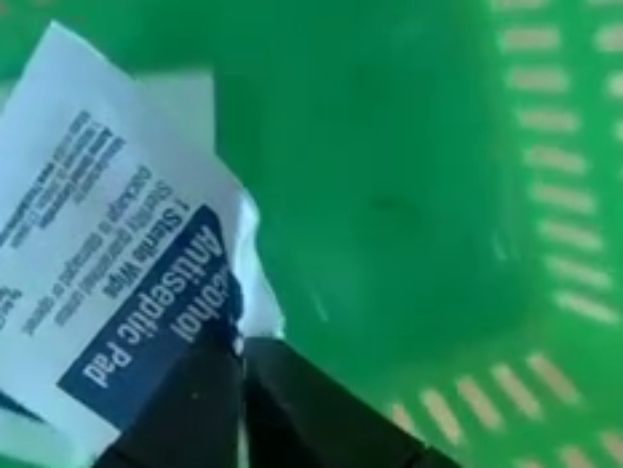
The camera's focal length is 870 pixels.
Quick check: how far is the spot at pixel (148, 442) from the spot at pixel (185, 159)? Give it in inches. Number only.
1.6
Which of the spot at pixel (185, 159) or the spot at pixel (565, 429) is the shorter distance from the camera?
spot at pixel (185, 159)
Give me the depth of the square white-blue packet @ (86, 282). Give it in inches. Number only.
4.3
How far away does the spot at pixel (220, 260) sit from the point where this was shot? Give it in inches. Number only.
4.2
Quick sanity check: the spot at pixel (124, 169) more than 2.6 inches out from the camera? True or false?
true
